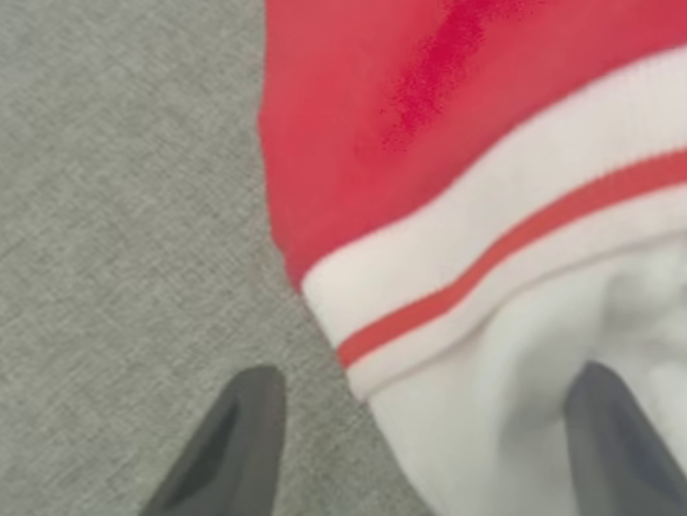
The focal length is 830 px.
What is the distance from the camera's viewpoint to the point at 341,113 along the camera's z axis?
0.119m

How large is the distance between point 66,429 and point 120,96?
8.9 cm

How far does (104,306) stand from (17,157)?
0.059 metres

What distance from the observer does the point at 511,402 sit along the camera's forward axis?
9.8 cm

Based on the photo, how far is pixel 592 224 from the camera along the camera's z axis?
0.092 metres

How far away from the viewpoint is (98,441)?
161 millimetres

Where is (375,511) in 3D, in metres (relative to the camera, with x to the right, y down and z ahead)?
(0.005, 0.043, 0.136)

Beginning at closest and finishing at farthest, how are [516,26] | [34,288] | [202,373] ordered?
[516,26], [202,373], [34,288]

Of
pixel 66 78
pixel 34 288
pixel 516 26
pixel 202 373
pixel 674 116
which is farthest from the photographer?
pixel 66 78

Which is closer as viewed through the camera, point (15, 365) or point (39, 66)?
point (15, 365)

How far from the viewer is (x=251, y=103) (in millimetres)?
197

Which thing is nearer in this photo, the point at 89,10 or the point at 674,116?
the point at 674,116

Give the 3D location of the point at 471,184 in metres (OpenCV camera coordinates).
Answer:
(0.016, -0.009, 0.103)

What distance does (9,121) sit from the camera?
227mm

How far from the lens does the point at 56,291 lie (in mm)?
186

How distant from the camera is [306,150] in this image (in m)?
0.122

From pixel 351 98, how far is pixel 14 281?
10.7cm

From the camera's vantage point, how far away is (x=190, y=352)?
16.5 centimetres

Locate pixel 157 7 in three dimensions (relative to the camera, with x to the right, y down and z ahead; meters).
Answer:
(-0.049, -0.066, 0.232)

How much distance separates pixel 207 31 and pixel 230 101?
1.12 inches

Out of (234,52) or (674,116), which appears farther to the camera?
(234,52)

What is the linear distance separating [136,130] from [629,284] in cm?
14.4
